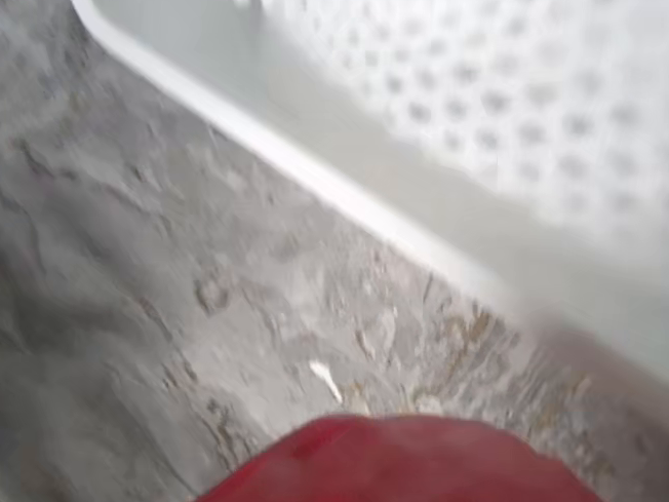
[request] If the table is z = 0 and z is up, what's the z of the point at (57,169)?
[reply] It's 0.000 m up.
